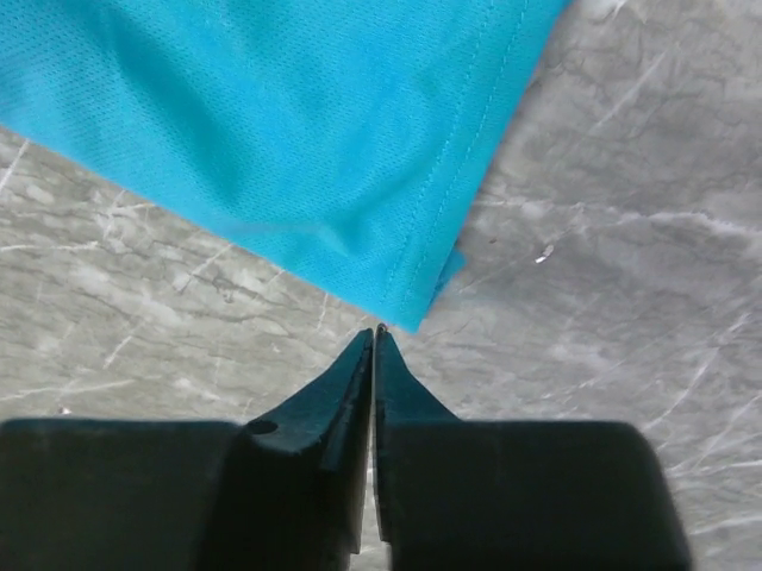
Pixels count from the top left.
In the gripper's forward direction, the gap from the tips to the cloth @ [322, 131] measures 6 cm.
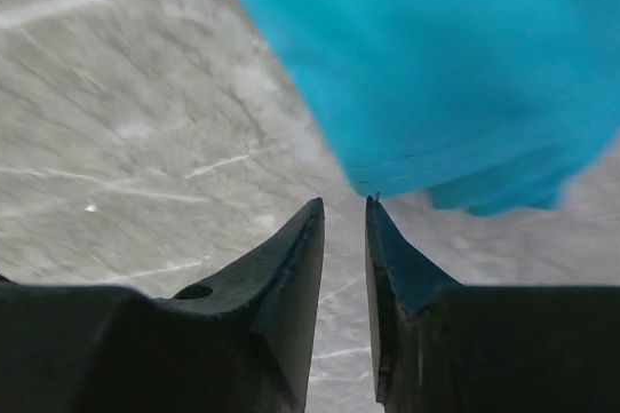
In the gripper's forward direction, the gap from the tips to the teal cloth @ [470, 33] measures 5 cm.
